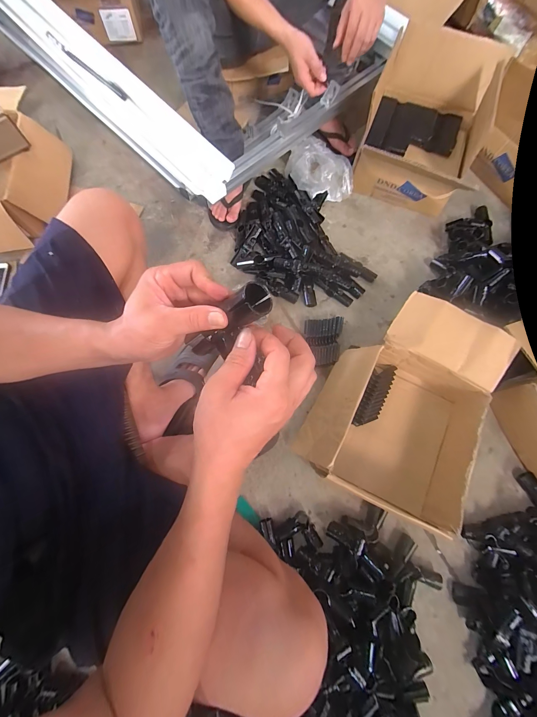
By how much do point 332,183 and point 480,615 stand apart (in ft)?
4.006

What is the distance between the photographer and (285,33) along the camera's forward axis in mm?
680

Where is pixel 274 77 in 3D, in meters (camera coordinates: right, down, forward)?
(0.021, -0.993, 0.997)

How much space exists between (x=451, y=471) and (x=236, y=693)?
57.4cm

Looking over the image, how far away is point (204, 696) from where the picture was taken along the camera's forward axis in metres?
0.296

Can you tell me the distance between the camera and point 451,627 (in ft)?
2.173

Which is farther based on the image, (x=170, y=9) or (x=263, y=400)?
(x=170, y=9)

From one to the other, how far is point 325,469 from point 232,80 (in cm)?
122.7

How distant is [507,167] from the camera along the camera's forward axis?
0.943 meters

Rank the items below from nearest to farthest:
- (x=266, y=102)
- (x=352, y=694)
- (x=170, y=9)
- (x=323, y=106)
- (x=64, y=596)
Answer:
(x=64, y=596)
(x=352, y=694)
(x=170, y=9)
(x=323, y=106)
(x=266, y=102)

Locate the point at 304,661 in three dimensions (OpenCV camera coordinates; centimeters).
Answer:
(3.6, 30.5, 28.4)

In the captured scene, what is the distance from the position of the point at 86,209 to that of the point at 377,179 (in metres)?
0.832

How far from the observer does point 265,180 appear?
3.027ft

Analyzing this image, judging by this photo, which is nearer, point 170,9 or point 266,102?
point 170,9

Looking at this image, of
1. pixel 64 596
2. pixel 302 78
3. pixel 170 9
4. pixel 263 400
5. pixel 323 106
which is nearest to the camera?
pixel 263 400

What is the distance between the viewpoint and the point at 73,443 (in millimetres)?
394

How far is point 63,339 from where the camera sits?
30.6cm

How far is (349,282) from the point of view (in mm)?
828

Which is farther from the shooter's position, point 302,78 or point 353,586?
point 302,78

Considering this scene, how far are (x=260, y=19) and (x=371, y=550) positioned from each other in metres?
1.291

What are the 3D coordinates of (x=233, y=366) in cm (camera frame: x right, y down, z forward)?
(-3.2, 0.8, 25.7)

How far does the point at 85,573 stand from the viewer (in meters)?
0.348

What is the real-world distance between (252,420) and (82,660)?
0.381 meters
